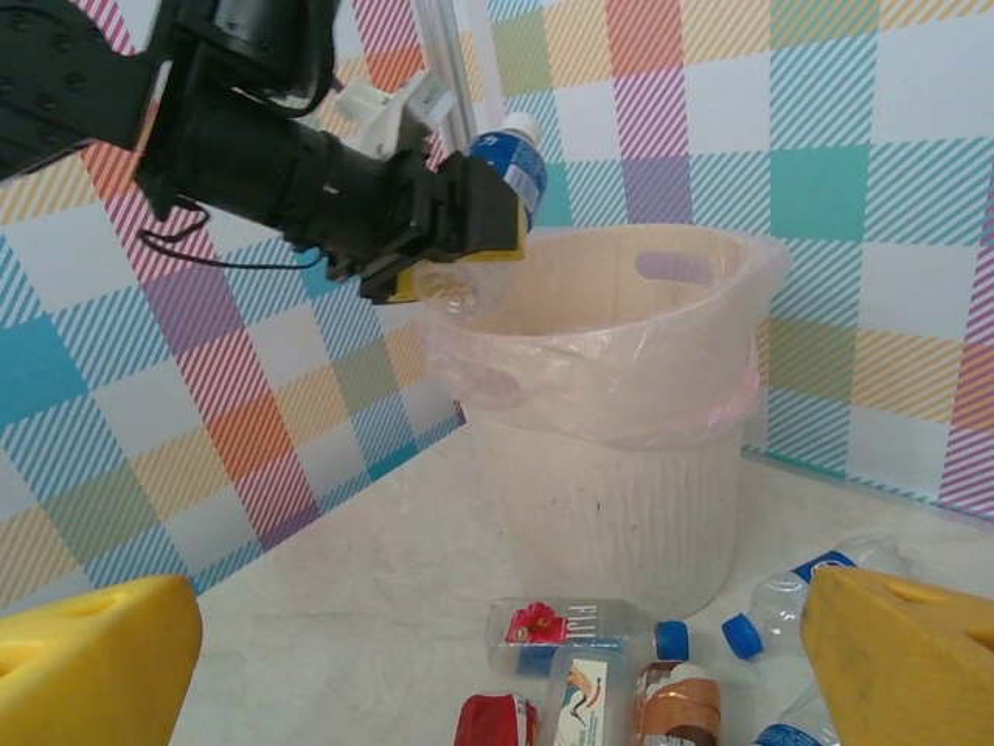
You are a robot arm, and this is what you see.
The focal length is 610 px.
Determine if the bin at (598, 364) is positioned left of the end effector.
No.

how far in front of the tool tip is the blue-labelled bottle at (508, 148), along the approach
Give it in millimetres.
About 351 mm.

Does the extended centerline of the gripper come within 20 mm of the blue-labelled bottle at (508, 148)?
No.

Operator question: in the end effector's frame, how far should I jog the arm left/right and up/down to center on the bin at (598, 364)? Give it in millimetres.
Right by 66 mm, down by 93 mm.

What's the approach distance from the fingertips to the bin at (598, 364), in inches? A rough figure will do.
Approx. 11 in.

